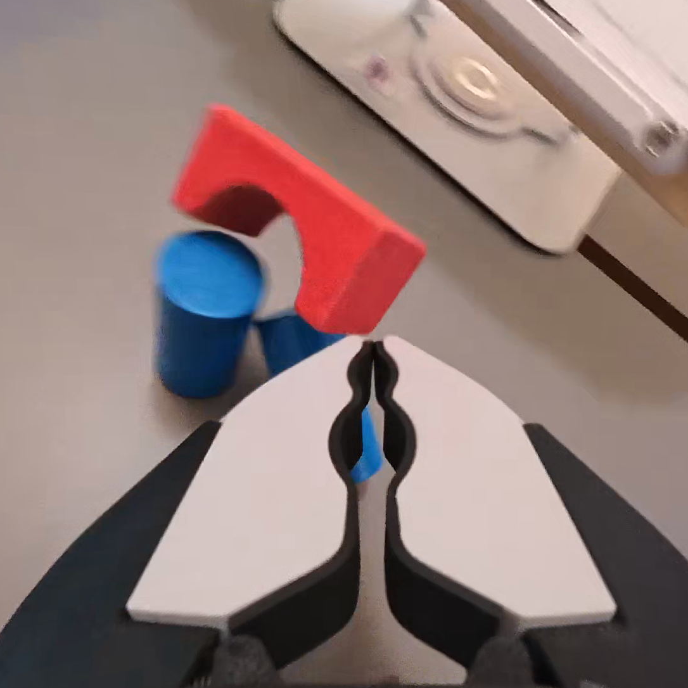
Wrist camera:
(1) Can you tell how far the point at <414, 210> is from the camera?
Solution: 27.9 cm.
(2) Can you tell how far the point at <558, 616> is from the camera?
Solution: 6.1 cm.
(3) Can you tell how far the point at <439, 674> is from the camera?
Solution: 17.2 cm.
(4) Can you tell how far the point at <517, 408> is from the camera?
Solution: 23.9 cm.
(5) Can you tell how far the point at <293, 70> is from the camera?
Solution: 29.8 cm.
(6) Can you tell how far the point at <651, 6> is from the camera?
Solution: 18.3 cm.
